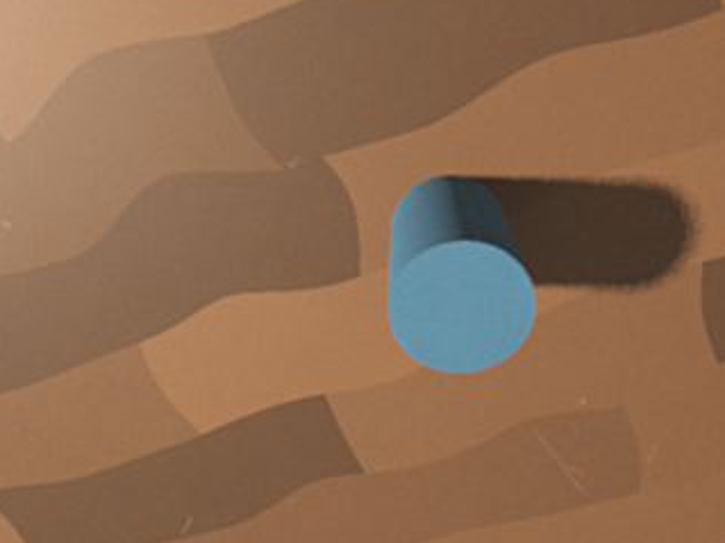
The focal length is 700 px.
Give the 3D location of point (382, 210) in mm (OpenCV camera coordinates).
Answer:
(7, -20, 230)

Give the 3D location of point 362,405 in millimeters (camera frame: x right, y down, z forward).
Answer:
(1, 50, 262)

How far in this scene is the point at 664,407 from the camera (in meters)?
0.256

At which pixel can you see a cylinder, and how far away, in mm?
[457, 278], 175 mm

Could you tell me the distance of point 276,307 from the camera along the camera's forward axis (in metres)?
0.247

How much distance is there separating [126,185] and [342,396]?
0.347 feet

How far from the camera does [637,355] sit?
0.248 meters

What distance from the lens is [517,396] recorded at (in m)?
0.257

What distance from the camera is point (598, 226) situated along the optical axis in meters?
0.229

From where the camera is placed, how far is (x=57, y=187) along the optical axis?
233mm

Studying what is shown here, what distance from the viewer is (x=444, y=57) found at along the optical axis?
8.26 inches

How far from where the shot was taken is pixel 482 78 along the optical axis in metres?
0.212
